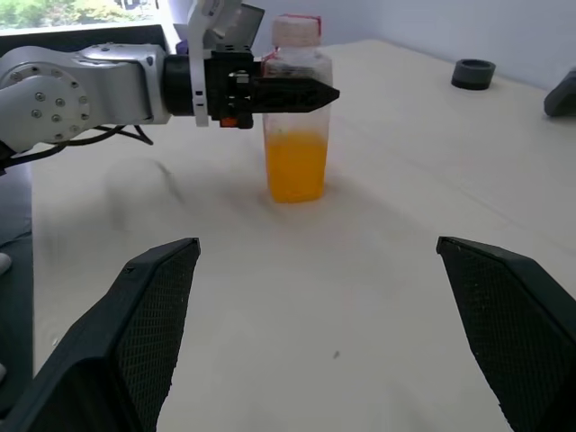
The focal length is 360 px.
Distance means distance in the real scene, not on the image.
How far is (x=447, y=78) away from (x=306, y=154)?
1.537 feet

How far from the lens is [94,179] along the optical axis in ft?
1.272

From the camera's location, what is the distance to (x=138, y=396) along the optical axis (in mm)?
63

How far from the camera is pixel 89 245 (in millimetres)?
306

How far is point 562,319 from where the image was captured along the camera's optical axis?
0.061 metres

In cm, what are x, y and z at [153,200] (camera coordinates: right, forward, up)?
(-13.1, 35.6, 1.7)

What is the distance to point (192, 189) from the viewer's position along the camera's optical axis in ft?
1.215

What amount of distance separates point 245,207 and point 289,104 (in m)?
0.113

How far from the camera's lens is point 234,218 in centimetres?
33.2

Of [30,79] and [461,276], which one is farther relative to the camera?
[30,79]

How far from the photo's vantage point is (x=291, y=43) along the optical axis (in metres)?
0.262

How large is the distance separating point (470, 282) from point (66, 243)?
0.324 meters

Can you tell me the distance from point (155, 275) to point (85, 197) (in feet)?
1.116

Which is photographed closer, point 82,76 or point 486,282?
point 486,282

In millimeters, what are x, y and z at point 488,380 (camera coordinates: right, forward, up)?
(46, 79, -37)

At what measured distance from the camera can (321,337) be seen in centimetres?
22.9

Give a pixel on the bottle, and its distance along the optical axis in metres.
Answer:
[294,135], 0.299 metres

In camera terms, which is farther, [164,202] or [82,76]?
[164,202]
